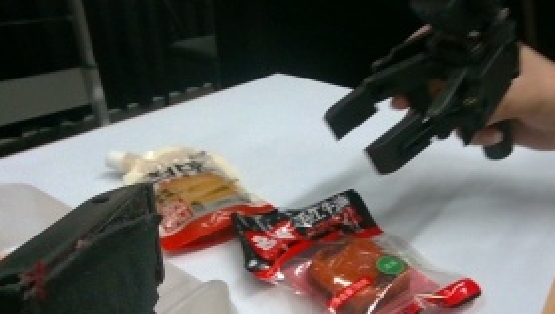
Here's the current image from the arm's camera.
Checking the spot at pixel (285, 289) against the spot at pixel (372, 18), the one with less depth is the spot at pixel (285, 289).
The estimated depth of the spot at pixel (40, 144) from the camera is 2.1m.
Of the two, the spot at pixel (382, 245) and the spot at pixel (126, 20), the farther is the spot at pixel (126, 20).
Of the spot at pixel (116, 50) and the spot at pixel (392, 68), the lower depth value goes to the spot at pixel (392, 68).
